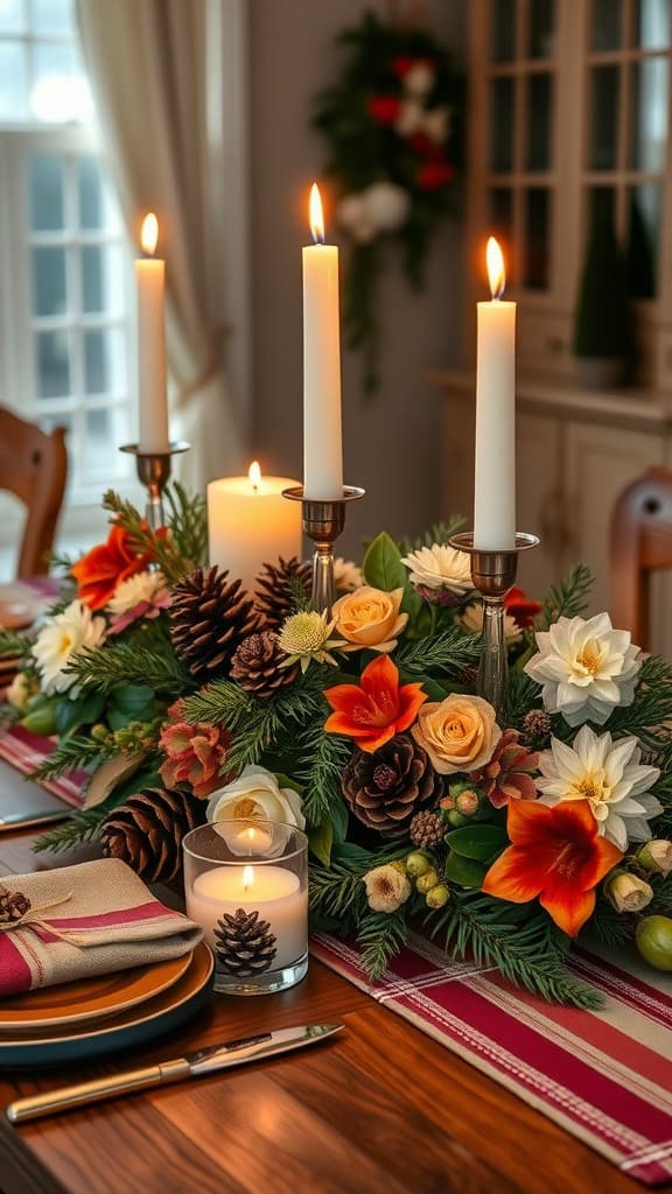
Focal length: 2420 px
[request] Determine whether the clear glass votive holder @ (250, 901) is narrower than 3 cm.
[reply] No
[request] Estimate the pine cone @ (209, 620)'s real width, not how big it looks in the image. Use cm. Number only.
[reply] 7
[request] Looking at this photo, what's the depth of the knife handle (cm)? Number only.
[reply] 127
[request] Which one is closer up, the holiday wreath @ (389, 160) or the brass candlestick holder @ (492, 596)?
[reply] brass candlestick holder
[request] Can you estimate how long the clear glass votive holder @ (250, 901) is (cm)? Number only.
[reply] 10
